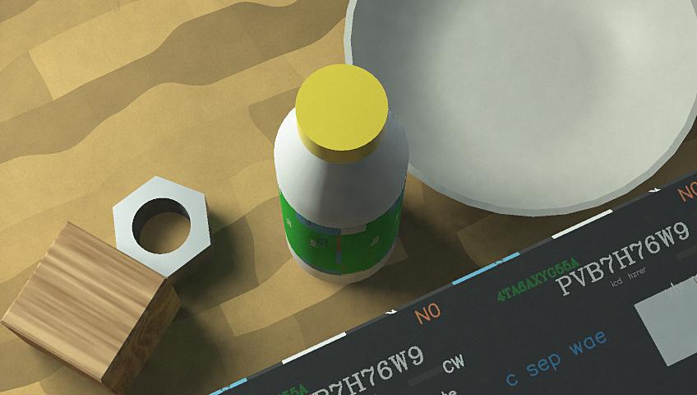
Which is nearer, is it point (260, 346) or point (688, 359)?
point (688, 359)

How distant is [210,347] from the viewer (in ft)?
1.693

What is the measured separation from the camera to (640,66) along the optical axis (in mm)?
544

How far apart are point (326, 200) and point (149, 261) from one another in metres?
0.113

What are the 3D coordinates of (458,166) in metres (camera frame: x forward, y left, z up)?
(0.527, -0.047, 0.013)

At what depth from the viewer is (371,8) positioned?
0.536m

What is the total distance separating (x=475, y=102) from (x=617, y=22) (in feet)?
0.244

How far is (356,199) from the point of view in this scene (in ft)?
1.391

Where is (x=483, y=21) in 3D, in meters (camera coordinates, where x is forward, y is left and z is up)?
(0.558, -0.061, 0.080)

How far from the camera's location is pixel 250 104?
1.802 feet

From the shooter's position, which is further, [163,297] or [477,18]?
[477,18]

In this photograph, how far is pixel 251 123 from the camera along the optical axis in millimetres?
547

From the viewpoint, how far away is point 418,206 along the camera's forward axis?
1.757 ft

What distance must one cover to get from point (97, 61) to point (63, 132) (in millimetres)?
37

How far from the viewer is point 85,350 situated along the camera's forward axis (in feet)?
1.536

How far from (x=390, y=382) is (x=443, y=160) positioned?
1.017ft

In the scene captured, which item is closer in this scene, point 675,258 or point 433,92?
point 675,258
